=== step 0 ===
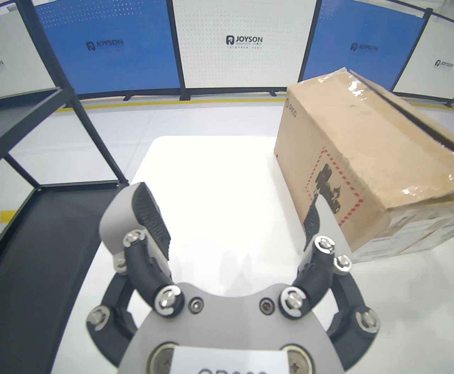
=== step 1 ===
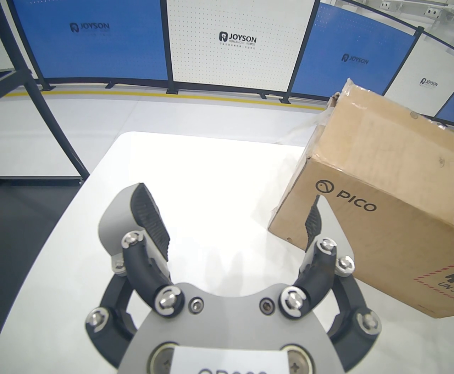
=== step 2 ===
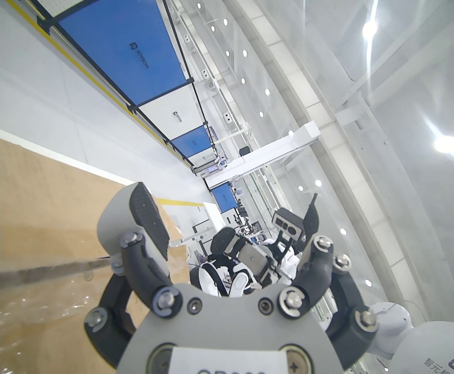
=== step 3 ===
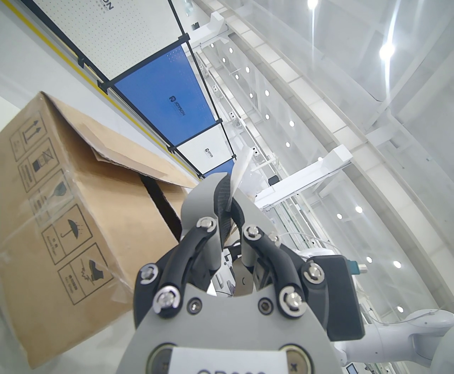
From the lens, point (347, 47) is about 6.24m away.
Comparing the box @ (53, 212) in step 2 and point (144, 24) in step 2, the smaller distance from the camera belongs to the box @ (53, 212) in step 2.
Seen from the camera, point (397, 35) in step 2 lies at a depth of 4.48m.
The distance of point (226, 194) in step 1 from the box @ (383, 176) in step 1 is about 0.24m.
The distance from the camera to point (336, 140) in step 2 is 7.38m.
